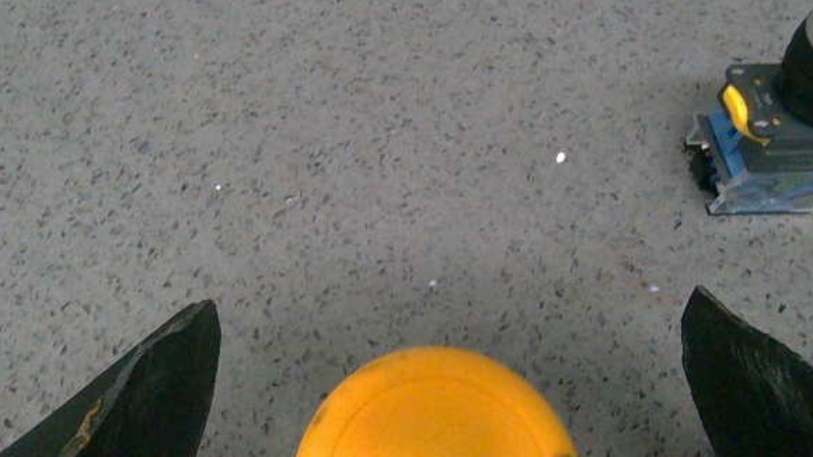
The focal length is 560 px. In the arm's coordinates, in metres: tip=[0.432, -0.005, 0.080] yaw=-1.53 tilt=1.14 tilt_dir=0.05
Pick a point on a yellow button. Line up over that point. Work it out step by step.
Yellow button: pixel (439, 442)
Where the gripper would land: (430, 386)
Error right in the picture ≈ -0.003 m
Error up in the picture ≈ -0.028 m
Picture right, in the arm's axes = (cos(yaw), sin(yaw)) = (cos(-1.53), sin(-1.53)) = (0.041, -0.999)
Picture up, in the arm's axes = (-sin(yaw), cos(yaw)) = (0.999, 0.041)
Move = error right * picture right + error up * picture up = -0.003 * (0.041, -0.999) + (-0.028) * (0.999, 0.041) = (-0.028, 0.002) m
Goal = tip + move = (0.432, -0.005) + (-0.028, 0.002) = (0.404, -0.003) m
Distance to move = sqrt((-0.028)^2 + 0.002^2) = 0.028 m
Lined up to begin with (within 0.02 m)? 0.028 >= 0.02, so no
